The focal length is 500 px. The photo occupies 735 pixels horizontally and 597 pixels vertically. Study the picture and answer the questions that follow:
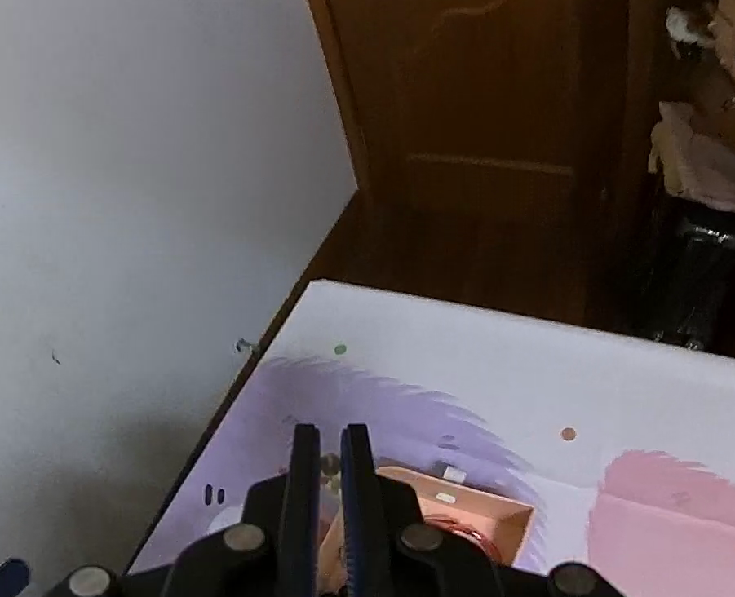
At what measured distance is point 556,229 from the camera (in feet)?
4.999

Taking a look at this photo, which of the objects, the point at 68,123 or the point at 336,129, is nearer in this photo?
the point at 68,123

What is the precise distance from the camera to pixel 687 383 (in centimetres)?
38.7

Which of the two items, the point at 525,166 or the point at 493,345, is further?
the point at 525,166

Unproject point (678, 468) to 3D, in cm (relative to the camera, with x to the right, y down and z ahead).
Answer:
(25.9, 13.7, 33.8)

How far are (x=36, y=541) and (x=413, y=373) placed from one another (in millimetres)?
787

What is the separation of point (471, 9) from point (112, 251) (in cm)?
102.7

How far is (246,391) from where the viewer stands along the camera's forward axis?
1.559 ft

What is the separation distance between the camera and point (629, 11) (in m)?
0.933

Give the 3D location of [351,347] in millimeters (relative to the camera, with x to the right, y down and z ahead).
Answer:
(-16, 48, 489)

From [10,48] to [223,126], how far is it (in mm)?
537

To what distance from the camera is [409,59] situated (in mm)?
1289

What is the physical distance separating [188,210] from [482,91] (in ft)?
2.798

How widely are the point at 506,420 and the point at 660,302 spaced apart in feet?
2.984

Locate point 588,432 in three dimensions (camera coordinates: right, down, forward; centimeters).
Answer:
(18.7, 11.1, 38.0)

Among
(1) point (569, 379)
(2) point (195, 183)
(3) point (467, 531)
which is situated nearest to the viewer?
(3) point (467, 531)

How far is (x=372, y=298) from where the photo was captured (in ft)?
1.733

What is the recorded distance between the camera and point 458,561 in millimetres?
74

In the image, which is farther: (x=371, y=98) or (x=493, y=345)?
(x=371, y=98)

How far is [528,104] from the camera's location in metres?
1.259

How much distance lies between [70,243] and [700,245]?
47.68 inches

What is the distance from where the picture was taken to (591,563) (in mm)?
306

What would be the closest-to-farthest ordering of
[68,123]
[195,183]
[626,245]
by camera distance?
[68,123]
[195,183]
[626,245]
